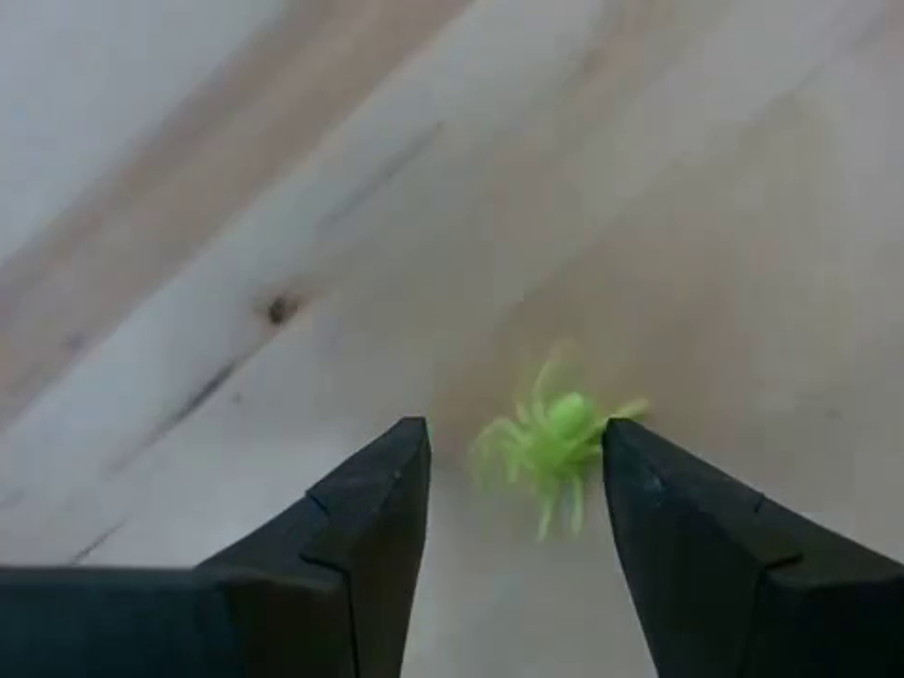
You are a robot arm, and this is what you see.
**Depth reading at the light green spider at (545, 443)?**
0.112 m

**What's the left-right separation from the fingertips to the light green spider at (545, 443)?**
0.004 m right

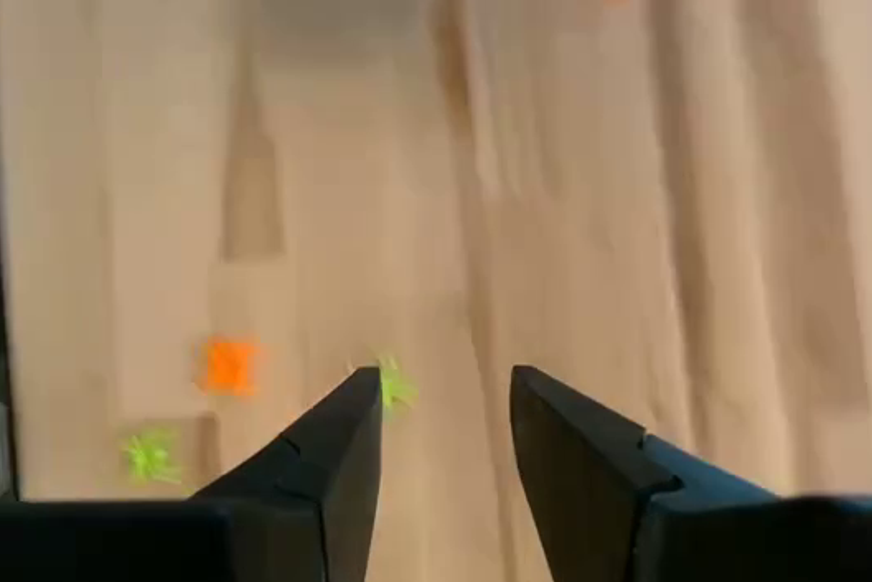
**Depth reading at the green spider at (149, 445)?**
0.249 m

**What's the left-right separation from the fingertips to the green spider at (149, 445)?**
0.130 m left

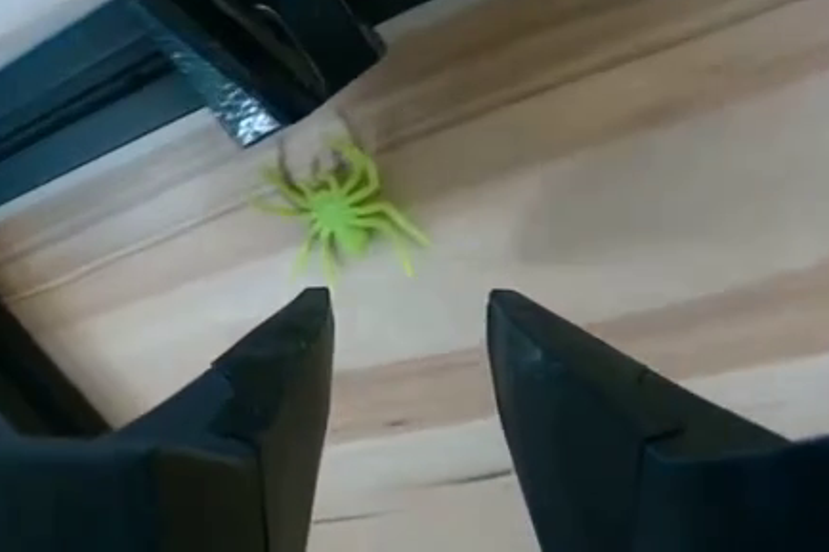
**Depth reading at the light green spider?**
0.119 m

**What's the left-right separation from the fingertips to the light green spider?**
0.014 m left

